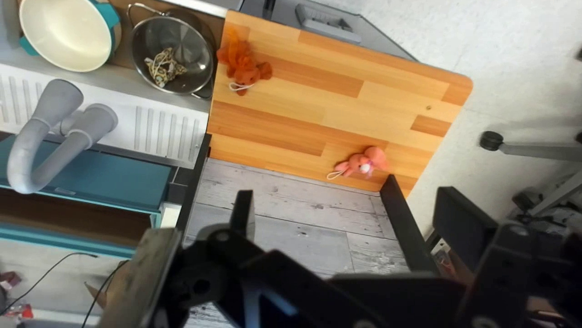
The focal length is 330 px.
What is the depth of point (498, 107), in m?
1.142
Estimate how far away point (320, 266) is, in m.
0.443
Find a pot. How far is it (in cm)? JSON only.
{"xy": [68, 33], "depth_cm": 53.4}
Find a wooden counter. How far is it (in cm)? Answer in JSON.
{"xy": [318, 105], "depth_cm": 52.2}
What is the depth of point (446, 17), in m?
0.978
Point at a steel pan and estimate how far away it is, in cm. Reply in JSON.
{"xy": [191, 48], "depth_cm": 54.3}
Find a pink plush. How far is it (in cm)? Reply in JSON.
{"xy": [363, 161], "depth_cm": 55.6}
